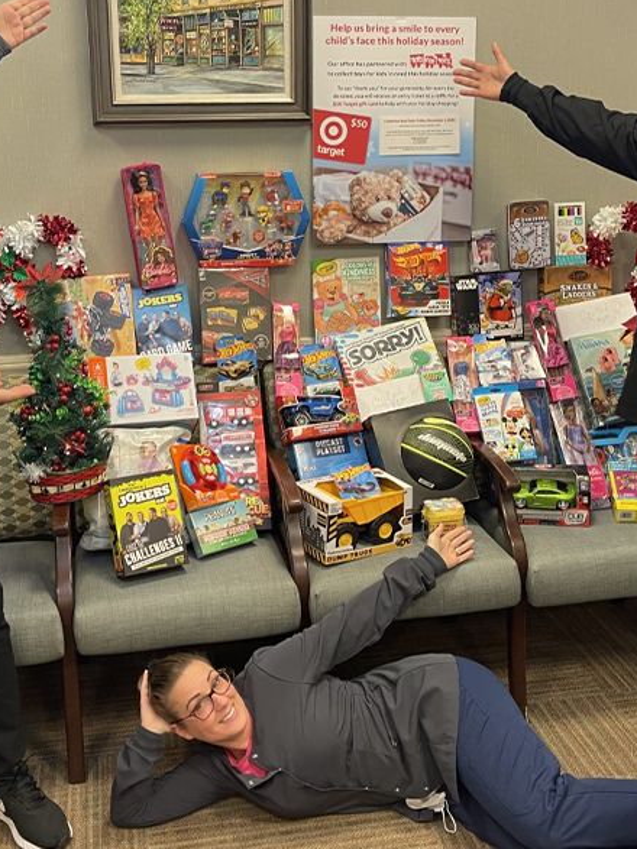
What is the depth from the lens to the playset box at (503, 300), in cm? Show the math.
Edges: (500, 272), (500, 337)
Real span across the view ≈ 20.4 cm
Span in the image = 337 − 272 = 65 px
Focal length ≈ 1030 px
Distance from the camera = focal length × real span ÷ span in the image = 1030 × 20.4 ÷ 65 = 323.3 cm
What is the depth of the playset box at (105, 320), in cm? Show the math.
Edges: (101, 275), (101, 357)
Real span across the view ≈ 24.0 cm
Span in the image = 357 − 275 = 82 px
Distance from the camera = focal length × real span ÷ span in the image = 1030 × 24.0 ÷ 82 = 301.5 cm
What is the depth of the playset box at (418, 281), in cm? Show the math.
Edges: (417, 242), (417, 317)
Real span across the view ≈ 22.9 cm
Span in the image = 317 − 242 = 75 px
Distance from the camera = focal length × real span ÷ span in the image = 1030 × 22.9 ÷ 75 = 314.5 cm
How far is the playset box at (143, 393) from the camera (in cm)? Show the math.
Edges: (90, 373), (192, 366)
Real span across the view ≈ 29.2 cm
Span in the image = √((192 − 90)² + (373 − 366)²) = 102 px
Distance from the camera = focal length × real span ÷ span in the image = 1030 × 29.2 ÷ 102 = 294.9 cm
